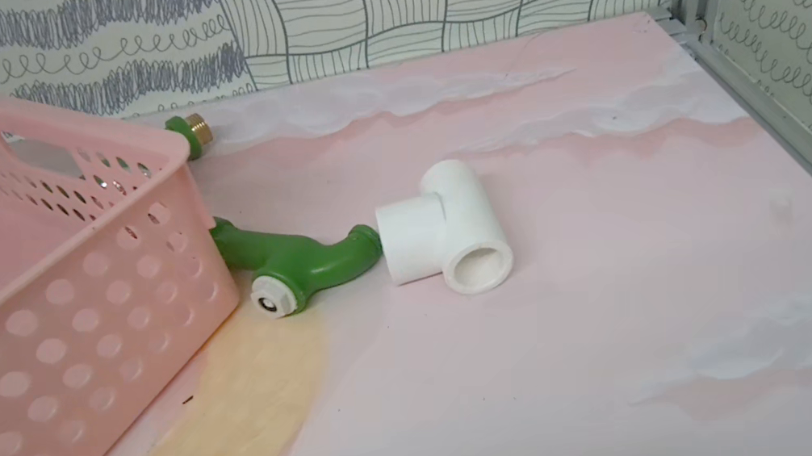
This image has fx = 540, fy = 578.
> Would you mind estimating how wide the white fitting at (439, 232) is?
Maybe 5.7 cm.
